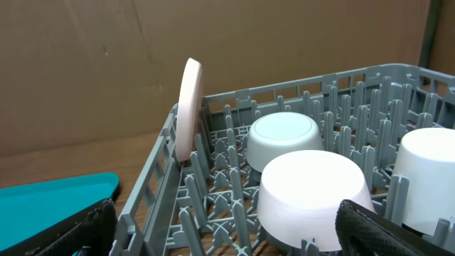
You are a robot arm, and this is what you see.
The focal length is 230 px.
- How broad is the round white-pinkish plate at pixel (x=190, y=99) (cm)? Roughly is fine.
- 3 cm
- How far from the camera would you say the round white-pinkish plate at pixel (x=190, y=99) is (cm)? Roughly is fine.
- 33 cm
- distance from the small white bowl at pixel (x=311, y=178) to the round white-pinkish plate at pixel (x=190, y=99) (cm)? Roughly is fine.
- 20 cm
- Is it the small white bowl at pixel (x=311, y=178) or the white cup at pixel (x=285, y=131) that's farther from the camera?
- the white cup
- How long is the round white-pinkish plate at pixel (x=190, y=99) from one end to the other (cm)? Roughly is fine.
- 16 cm
